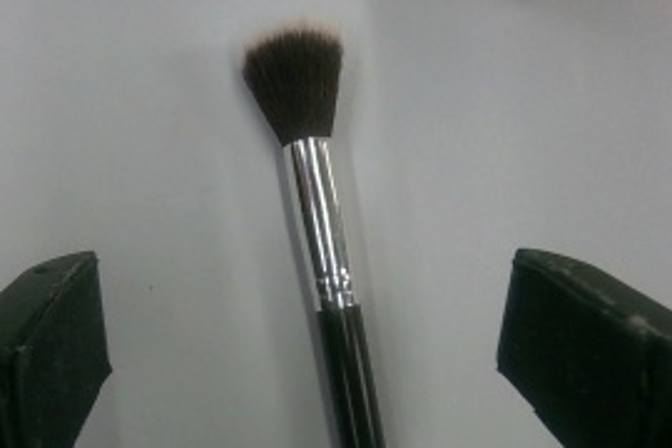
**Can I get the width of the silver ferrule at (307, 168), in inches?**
0.4 inches

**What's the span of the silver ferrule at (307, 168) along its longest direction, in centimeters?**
4.5 centimeters

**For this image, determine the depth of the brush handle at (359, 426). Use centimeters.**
13.9 centimeters

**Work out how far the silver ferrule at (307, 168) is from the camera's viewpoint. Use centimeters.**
14.7 centimeters

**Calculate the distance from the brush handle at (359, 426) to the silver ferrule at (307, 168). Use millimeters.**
70 millimeters

